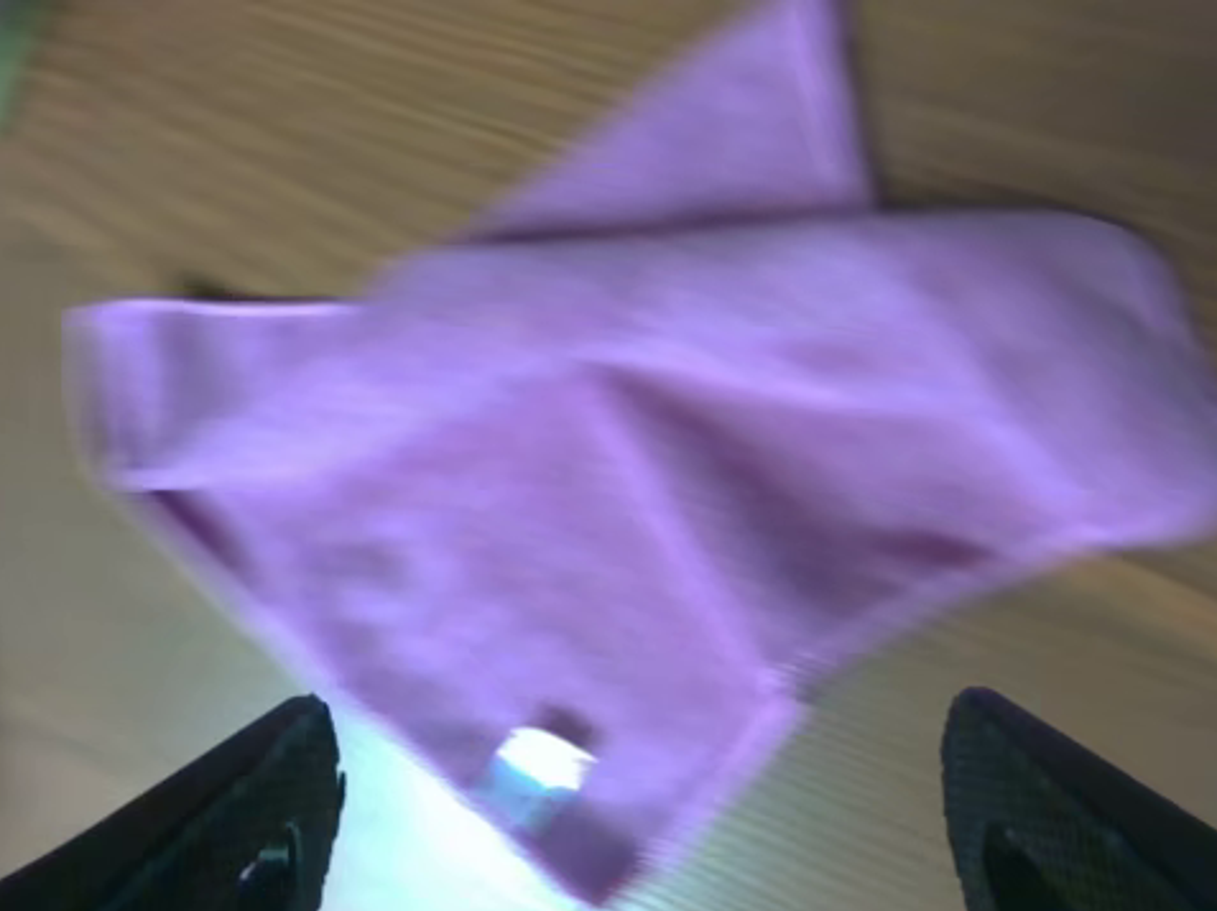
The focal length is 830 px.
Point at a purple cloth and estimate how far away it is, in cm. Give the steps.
Location: (725, 412)
Endpoints: (272, 648), (992, 211)
Apparent size = √((992 - 272)² + (648 - 211)²) = 842 px
Actual size ≈ 27.4 cm
Distance = focal length × actual size / apparent size = 830 × 27.4 / 842 = 27.0 cm
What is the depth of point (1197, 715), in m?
0.225
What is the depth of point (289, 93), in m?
0.285
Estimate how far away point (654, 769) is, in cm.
26.1
